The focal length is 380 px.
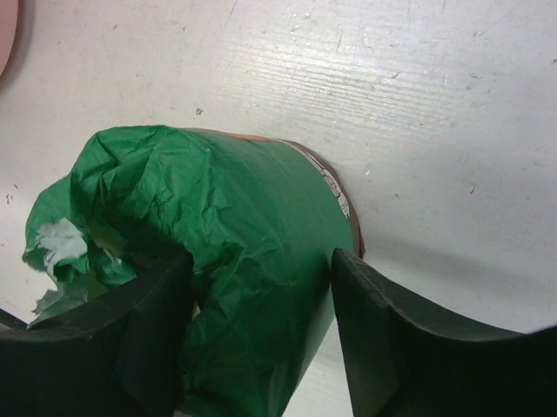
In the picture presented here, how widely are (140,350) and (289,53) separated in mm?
184

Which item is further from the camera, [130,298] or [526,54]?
[526,54]

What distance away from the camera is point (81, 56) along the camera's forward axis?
0.868ft

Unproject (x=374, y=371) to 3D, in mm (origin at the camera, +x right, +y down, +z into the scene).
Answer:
(23, 39, 90)

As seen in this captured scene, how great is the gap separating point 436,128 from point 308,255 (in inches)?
4.54

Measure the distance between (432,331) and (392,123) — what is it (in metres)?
0.157

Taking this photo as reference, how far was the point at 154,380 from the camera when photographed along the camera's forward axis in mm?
93

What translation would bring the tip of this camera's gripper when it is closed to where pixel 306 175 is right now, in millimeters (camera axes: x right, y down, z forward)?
(18, -33, 17)

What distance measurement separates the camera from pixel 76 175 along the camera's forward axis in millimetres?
123

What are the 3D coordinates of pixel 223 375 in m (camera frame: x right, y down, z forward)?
(-0.015, 0.047, 0.105)

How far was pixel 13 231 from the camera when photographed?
318mm

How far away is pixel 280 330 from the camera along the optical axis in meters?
0.112

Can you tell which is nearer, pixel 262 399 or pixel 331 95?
pixel 262 399

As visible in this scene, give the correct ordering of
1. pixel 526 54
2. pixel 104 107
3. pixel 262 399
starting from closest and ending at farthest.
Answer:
pixel 262 399 < pixel 526 54 < pixel 104 107

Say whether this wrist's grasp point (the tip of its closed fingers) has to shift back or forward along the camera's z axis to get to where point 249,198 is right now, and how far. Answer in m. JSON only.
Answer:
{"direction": "back", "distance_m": 0.036}

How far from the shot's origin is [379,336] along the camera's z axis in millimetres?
86

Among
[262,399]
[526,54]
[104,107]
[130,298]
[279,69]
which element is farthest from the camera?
[104,107]

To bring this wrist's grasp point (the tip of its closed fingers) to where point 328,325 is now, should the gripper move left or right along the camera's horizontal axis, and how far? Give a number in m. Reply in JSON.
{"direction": "right", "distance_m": 0.027}

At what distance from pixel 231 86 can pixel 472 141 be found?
139mm

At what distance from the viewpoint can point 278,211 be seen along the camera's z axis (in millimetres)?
121

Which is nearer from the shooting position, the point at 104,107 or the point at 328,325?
the point at 328,325

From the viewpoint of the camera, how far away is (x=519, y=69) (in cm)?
18.1

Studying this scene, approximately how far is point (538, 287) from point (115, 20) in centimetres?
30.1

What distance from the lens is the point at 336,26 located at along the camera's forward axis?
20.5 centimetres

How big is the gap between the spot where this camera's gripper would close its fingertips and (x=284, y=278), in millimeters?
37

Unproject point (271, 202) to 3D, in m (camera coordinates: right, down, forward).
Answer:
(-0.002, -0.002, 0.119)

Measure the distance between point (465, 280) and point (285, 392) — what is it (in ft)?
0.430
